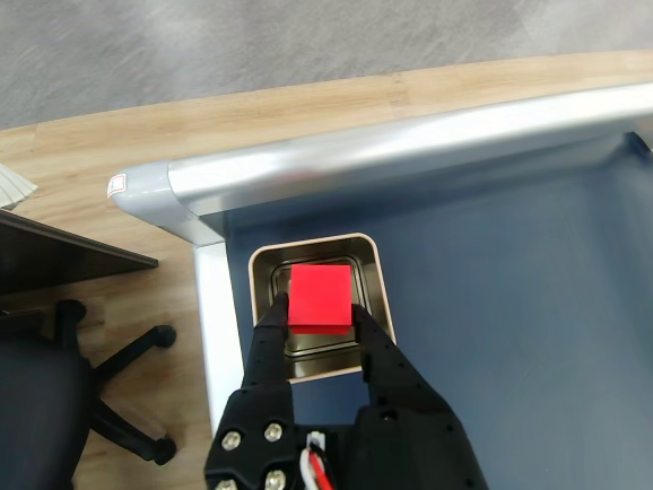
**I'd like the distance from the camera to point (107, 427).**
80 cm.

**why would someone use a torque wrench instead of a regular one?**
it lets you tighten a bolt to a set amount of torque so it isn't too loose or too tight.

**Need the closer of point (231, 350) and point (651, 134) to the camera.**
Point (231, 350).

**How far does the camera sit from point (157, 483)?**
91 cm.

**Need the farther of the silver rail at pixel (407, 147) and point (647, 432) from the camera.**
Point (647, 432).

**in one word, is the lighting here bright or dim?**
bright

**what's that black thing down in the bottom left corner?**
a chair with wheels

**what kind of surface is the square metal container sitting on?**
a flat dark blue surface

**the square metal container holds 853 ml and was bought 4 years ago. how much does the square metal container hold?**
853 ml

